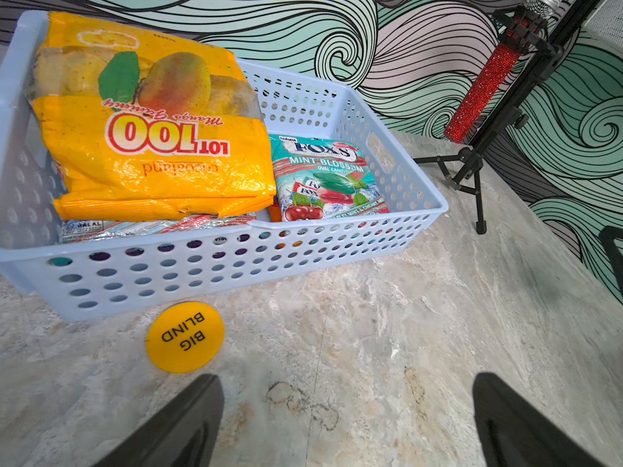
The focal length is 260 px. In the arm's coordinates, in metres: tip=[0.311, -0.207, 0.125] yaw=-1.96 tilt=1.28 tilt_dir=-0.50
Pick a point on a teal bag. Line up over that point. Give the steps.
Teal bag: pixel (324, 178)
Where the gripper would land: (281, 447)
Gap right in the image ≈ -0.001 m
Gap up in the image ≈ 0.227 m
Image right, in the arm's axes = (cos(yaw), sin(yaw)) = (cos(-1.96), sin(-1.96)) = (-0.379, -0.925)
Image up, in the arm's axes = (-sin(yaw), cos(yaw)) = (0.925, -0.379)
Move = gap right · image right + gap up · image up = -0.001 · (-0.379, -0.925) + 0.227 · (0.925, -0.379) = (0.210, -0.085) m
New position = tip + move = (0.311, -0.207) + (0.210, -0.085) = (0.521, -0.292) m
Length of the move = √(0.210² + (-0.085)²) = 0.227 m
Already lined up (within 0.02 m)? 0.227 ≥ 0.02, so no
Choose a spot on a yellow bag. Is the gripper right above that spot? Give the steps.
Yellow bag: pixel (151, 133)
Where the gripper would land: (281, 447)
Gap right in the image ≈ -0.132 m
Gap up in the image ≈ 0.137 m
Image right, in the arm's axes = (cos(yaw), sin(yaw)) = (cos(-1.96), sin(-1.96)) = (-0.379, -0.925)
Image up, in the arm's axes = (-sin(yaw), cos(yaw)) = (0.925, -0.379)
Move = gap right · image right + gap up · image up = -0.132 · (-0.379, -0.925) + 0.137 · (0.925, -0.379) = (0.177, 0.070) m
New position = tip + move = (0.311, -0.207) + (0.177, 0.070) = (0.488, -0.137) m
Length of the move = √(0.177² + 0.070²) = 0.190 m
Lined up (within 0.02 m)? 0.190 ≥ 0.02, so no
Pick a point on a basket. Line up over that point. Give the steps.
Basket: pixel (219, 269)
Where the gripper would land: (281, 447)
Gap right in the image ≈ -0.072 m
Gap up in the image ≈ 0.093 m
Image right, in the arm's axes = (cos(yaw), sin(yaw)) = (cos(-1.96), sin(-1.96)) = (-0.379, -0.925)
Image up, in the arm's axes = (-sin(yaw), cos(yaw)) = (0.925, -0.379)
Move = gap right · image right + gap up · image up = -0.072 · (-0.379, -0.925) + 0.093 · (0.925, -0.379) = (0.113, 0.031) m
New position = tip + move = (0.311, -0.207) + (0.113, 0.031) = (0.424, -0.176) m
Length of the move = √(0.113² + 0.031²) = 0.117 m
Already lined up (within 0.02 m)? 0.117 ≥ 0.02, so no
